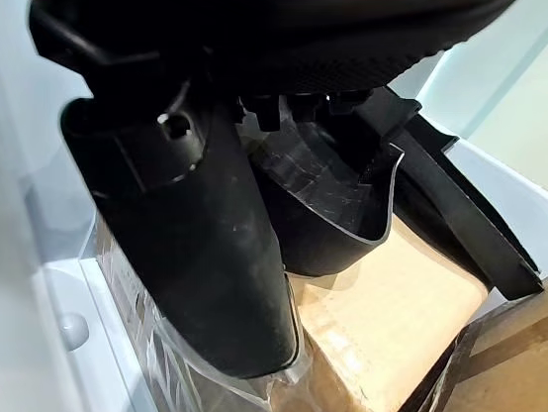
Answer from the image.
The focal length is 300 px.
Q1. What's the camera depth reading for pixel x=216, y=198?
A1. Approx. 0.061 meters.

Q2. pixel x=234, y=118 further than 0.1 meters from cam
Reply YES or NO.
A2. NO.

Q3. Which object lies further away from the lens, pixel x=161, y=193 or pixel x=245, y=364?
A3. Pixel x=245, y=364.

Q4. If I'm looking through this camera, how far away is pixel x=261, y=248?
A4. Approx. 0.074 meters.

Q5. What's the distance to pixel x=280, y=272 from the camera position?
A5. Approx. 0.085 meters.

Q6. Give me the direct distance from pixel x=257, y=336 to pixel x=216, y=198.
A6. Approx. 0.044 meters.

